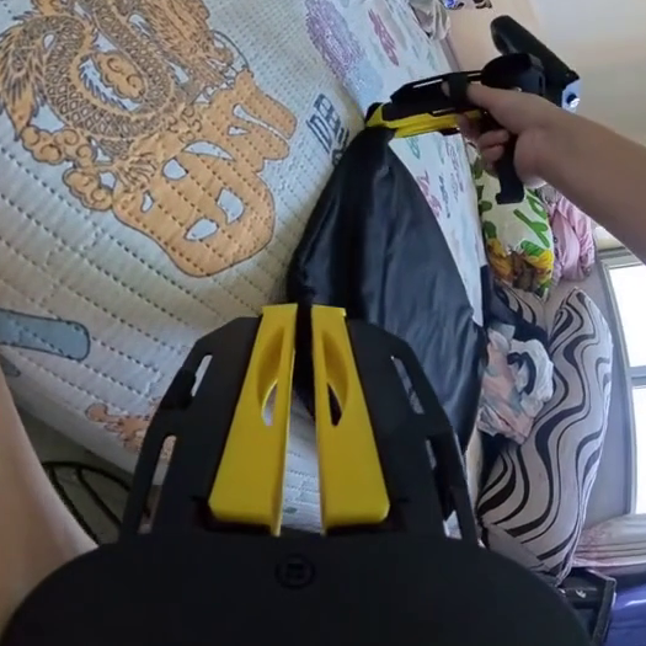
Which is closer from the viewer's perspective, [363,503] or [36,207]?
[363,503]

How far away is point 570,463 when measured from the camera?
0.74m

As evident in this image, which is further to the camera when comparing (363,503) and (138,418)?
(138,418)

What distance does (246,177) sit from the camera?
20.9 centimetres

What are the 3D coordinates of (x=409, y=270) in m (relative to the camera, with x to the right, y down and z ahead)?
(0.099, -0.060, 0.388)

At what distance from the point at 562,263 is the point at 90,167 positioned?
1.75m

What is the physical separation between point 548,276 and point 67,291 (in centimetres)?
163.6

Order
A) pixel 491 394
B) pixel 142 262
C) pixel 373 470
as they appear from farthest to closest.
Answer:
pixel 491 394 → pixel 142 262 → pixel 373 470

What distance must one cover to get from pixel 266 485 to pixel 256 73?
0.28 meters

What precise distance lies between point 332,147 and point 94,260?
0.812 feet

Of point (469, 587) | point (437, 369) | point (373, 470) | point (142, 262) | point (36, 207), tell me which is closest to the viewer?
point (469, 587)

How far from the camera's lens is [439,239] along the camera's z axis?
19.19 inches

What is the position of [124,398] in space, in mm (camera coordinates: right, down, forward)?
(-101, 40, 159)

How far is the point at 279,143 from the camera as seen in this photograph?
0.781 feet

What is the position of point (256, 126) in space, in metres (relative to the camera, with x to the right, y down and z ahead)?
(-0.046, -0.140, 0.219)

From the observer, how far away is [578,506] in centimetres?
70.1

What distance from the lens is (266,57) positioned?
0.23 meters

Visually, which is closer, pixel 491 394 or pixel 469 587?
pixel 469 587

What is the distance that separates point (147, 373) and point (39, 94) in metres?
0.14

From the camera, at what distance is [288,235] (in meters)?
0.24

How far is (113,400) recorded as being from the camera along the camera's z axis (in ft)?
0.51

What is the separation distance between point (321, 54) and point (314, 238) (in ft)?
0.79

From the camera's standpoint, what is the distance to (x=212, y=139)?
0.19m
